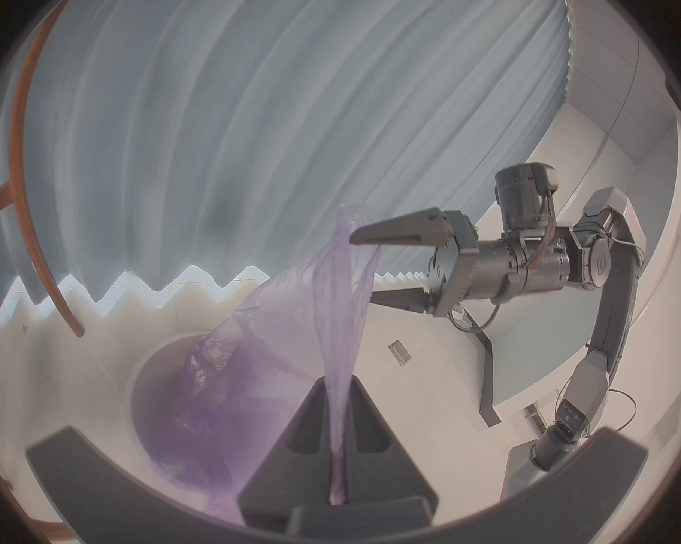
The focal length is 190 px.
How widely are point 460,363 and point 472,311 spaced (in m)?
0.803

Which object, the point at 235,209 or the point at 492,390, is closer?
the point at 235,209

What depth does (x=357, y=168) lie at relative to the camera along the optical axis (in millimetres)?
541

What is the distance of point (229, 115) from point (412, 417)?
3.453ft

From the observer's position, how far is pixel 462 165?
2.531 ft

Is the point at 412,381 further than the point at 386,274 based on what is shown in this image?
No

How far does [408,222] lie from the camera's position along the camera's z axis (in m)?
0.133

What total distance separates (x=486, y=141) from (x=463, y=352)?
1.346 m

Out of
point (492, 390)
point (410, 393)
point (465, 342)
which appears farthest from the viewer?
point (465, 342)

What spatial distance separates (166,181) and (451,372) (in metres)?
1.407

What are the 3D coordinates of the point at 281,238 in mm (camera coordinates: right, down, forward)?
(-194, -113, 619)

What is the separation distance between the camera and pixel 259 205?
423 mm

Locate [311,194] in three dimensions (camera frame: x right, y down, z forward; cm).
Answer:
(-8.2, -22.6, 54.0)

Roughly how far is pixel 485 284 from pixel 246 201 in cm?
46.9

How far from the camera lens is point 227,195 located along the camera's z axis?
40.9 centimetres

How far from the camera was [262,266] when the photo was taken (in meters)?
0.684

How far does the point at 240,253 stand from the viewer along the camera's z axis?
527 millimetres

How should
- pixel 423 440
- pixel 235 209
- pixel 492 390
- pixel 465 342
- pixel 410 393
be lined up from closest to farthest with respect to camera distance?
pixel 235 209 < pixel 423 440 < pixel 410 393 < pixel 492 390 < pixel 465 342

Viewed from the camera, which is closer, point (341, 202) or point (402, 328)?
point (341, 202)

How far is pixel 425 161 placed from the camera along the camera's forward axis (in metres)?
0.644

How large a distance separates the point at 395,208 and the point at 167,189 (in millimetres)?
763

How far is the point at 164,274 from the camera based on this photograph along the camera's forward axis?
1.277 feet

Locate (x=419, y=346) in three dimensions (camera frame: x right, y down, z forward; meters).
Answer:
(0.433, 0.405, 0.979)
